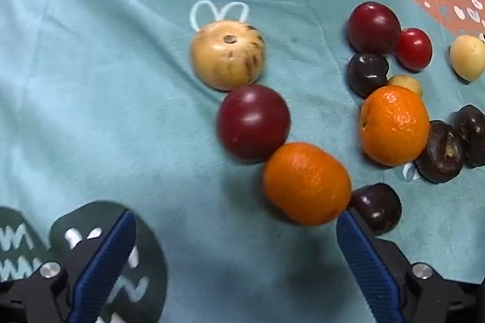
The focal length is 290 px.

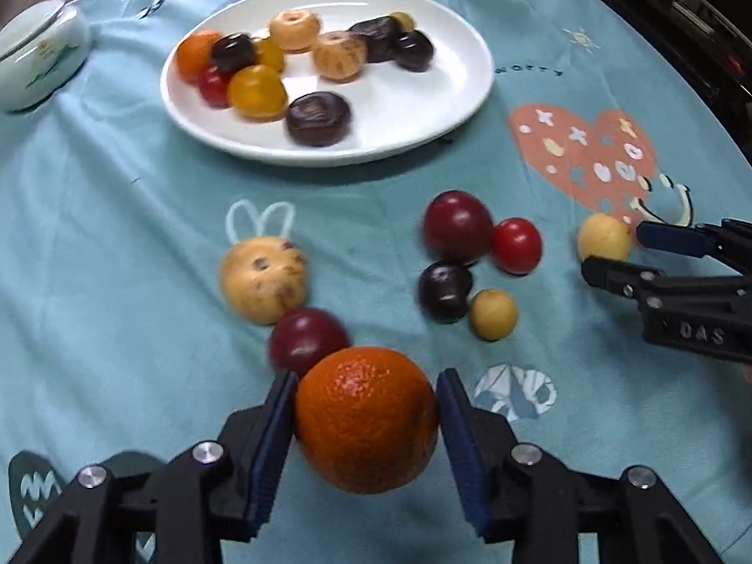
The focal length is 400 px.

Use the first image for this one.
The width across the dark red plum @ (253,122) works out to 38 mm.
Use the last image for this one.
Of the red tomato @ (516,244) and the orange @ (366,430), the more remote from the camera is the red tomato.
